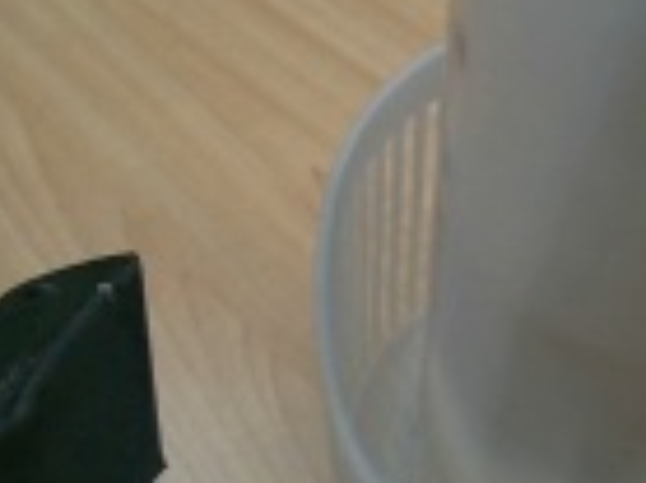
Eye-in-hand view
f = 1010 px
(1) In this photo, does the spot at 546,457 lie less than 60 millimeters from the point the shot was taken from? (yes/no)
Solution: No
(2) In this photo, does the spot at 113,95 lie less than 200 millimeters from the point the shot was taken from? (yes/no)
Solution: No
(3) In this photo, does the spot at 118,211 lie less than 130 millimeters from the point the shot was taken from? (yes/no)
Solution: No
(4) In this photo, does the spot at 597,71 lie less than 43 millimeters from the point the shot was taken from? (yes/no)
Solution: No
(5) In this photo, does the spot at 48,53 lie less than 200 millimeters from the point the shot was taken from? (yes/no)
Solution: No
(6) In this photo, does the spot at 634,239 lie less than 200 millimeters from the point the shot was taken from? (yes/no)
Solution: Yes
